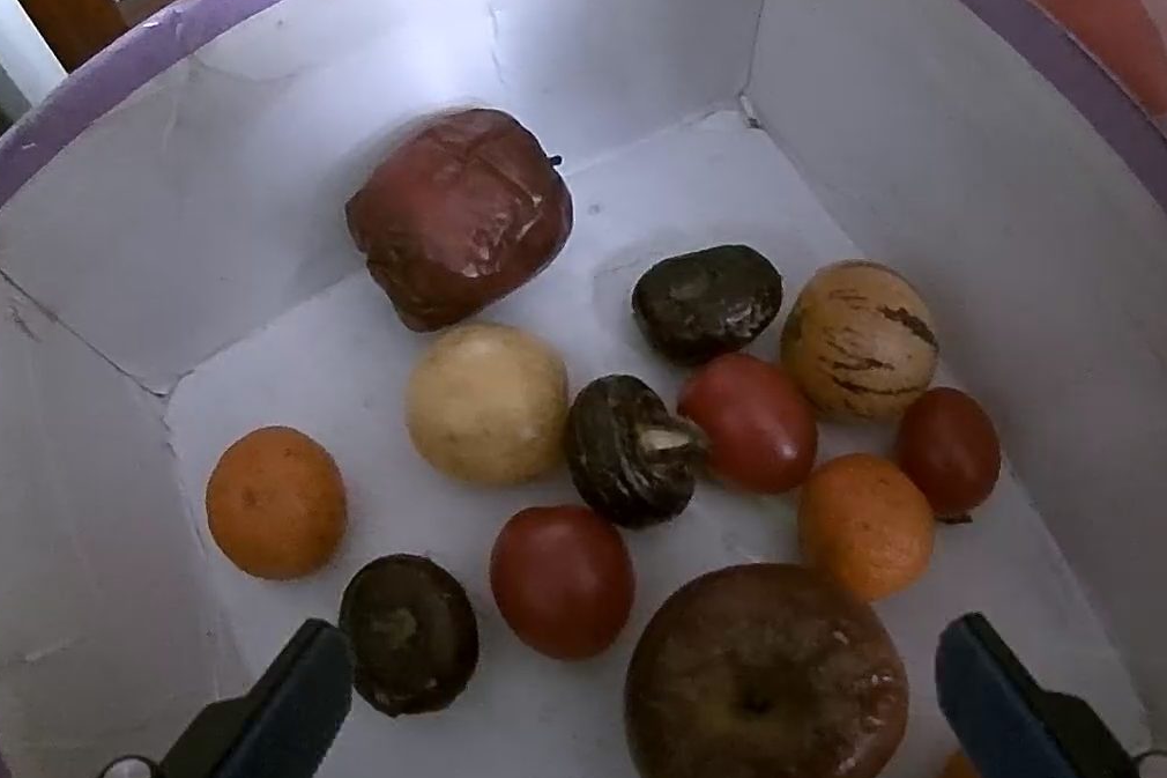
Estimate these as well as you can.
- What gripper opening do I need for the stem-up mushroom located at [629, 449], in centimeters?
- 4 centimeters.
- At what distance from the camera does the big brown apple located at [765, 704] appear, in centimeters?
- 12 centimeters.
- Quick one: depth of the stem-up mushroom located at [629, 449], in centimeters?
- 16 centimeters.
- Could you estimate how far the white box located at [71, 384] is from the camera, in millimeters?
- 139 millimeters.
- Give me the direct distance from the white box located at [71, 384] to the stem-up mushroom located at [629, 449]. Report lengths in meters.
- 0.15 meters.
